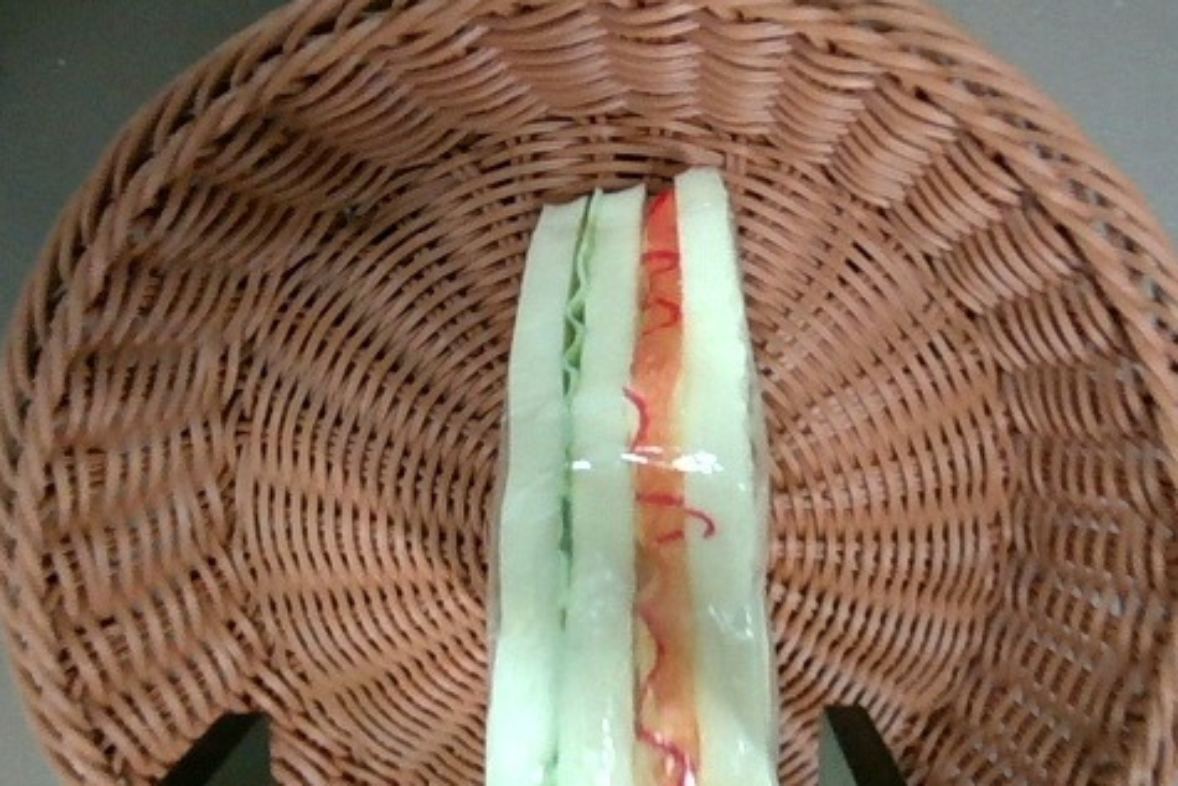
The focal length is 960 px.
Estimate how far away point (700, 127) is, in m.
0.243
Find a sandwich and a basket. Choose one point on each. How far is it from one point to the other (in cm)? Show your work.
Sandwich: at (626, 566), depth: about 17.3 cm
Basket: at (998, 368), depth: about 25.5 cm
Gap across the image: about 10.0 cm
Depth gap = 25.5 - 17.3 = 8.2 cm
Total distance = sqrt(gap across the image^2 + depth gap^2) = sqrt(10.0^2 + 8.2^2) = 12.9 cm
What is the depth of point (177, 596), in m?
0.257
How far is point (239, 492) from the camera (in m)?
0.263
